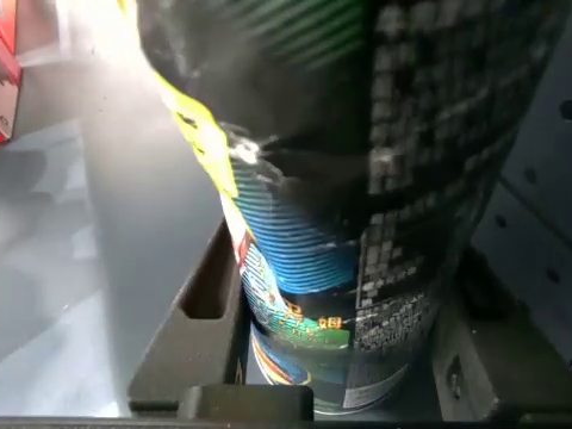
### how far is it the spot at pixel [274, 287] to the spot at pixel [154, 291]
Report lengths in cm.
Around 15 cm

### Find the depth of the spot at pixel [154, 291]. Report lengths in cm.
Around 20 cm

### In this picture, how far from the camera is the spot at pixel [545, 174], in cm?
Around 11 cm

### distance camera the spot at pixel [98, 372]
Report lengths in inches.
Around 7 in

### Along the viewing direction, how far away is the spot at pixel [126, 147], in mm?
Around 270 mm

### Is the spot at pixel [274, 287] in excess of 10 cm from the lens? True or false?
False

